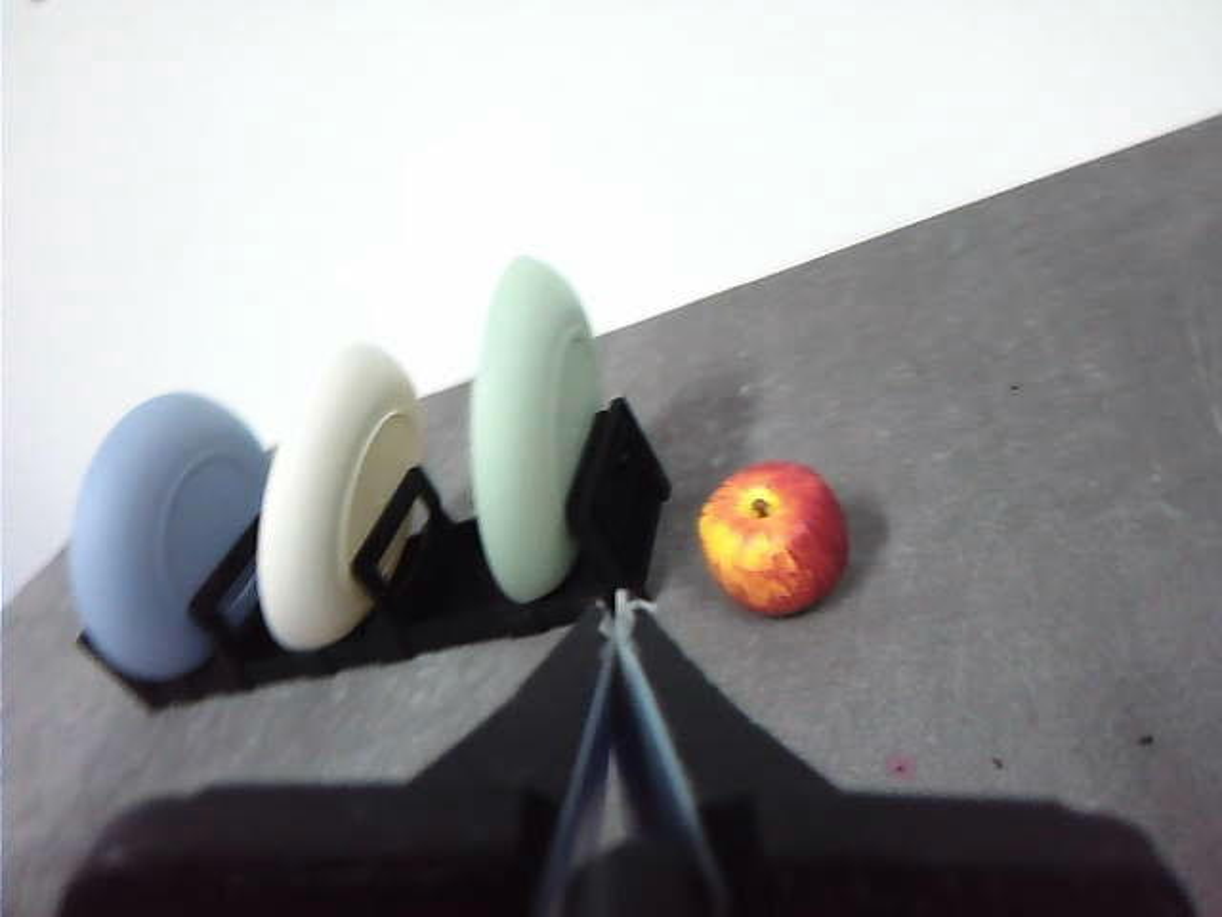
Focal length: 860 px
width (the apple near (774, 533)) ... 68 mm
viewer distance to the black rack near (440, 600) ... 571 mm
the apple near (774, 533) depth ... 401 mm
